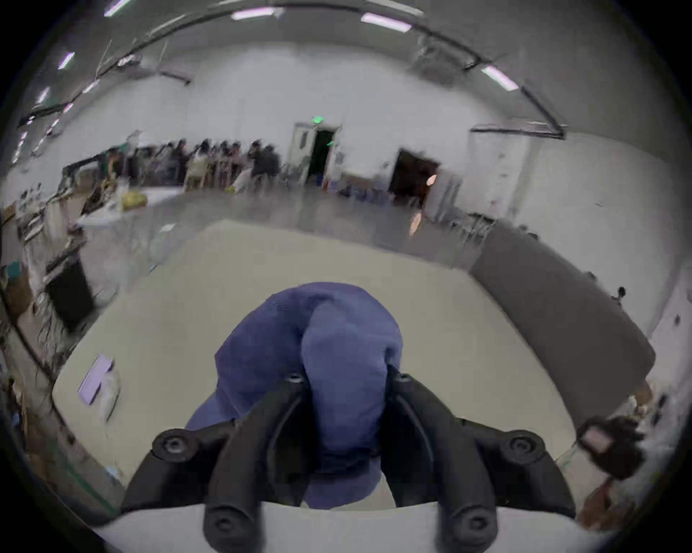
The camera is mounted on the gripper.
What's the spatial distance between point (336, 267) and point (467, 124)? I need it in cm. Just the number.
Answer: 818.1
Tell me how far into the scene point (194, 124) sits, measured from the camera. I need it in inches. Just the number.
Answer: 180.6
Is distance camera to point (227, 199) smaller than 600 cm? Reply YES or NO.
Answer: YES
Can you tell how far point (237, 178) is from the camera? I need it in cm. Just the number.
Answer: 381.3
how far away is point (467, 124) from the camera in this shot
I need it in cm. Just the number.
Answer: 520.9
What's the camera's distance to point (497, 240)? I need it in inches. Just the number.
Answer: 48.1
